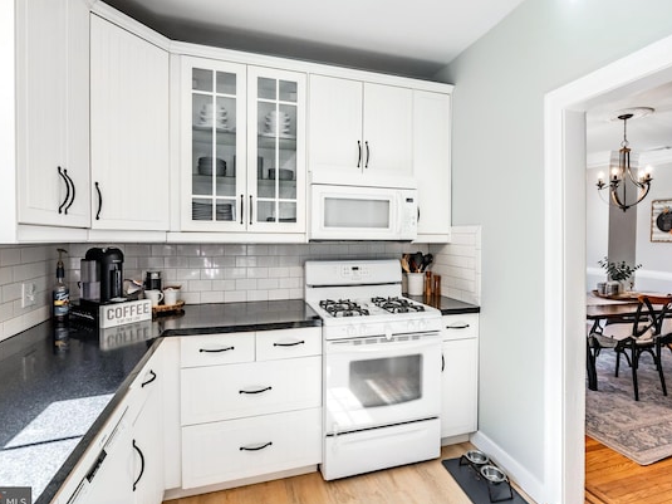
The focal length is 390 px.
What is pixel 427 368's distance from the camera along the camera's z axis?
90.8 inches

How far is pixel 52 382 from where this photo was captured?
130 cm

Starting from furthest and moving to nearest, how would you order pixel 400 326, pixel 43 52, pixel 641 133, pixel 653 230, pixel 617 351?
pixel 653 230, pixel 641 133, pixel 617 351, pixel 400 326, pixel 43 52

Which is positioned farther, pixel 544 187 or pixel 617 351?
pixel 617 351

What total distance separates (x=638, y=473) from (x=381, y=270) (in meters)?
1.97

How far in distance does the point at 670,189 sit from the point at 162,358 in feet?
22.2

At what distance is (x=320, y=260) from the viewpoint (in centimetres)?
281

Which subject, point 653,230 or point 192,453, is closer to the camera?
point 192,453

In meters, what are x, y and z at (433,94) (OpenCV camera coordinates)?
(0.70, -1.12, 2.72)

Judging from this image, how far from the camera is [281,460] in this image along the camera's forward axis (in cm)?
216

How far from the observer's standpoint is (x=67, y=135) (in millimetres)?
1585

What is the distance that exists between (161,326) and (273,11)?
1.85 meters

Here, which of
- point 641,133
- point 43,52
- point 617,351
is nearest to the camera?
point 43,52

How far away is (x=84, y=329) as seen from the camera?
1.96 metres

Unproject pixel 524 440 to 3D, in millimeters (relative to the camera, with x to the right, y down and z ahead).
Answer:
(1044, 1041, 2120)

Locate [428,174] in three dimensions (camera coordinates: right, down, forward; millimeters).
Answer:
(669, -559, 2740)

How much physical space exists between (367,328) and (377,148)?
1216 millimetres

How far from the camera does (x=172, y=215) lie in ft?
7.34

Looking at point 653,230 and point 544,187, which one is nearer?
point 544,187

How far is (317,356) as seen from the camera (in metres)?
2.19

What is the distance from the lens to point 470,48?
8.36ft

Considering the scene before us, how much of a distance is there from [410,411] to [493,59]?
2.19 meters

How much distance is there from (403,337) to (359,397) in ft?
1.38
